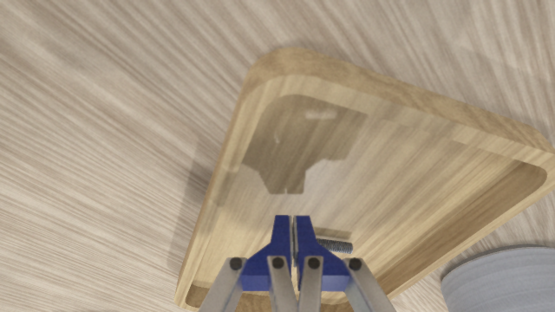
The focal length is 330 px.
Give the depth of the tray at x=359, y=174 relative to the camera. Use m. Answer: The camera is 0.138 m from the tray at x=359, y=174.
Find the difference in distance from the camera, point x=550, y=250 versus point x=303, y=182. Use m. Answer: It's 0.039 m deeper.
Give me the depth of point x=284, y=201. Use m. Answer: Roughly 0.150 m from the viewpoint.
